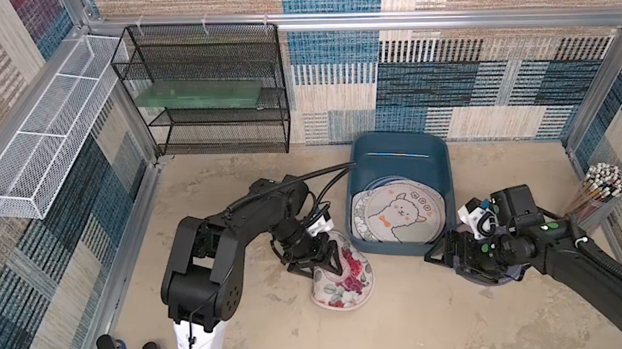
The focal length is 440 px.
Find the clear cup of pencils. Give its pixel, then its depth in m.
(604, 183), 0.899 m
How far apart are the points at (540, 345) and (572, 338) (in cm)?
6.8
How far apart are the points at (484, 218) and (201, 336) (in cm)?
52.2
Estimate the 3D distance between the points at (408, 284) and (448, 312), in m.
0.104
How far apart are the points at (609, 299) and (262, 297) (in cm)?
66.4
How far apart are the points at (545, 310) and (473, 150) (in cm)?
47.5
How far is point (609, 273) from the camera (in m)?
0.537
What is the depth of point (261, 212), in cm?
69.4
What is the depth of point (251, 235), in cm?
66.4
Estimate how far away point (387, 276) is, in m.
0.979
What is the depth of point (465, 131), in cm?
124.6
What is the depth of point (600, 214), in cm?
96.6
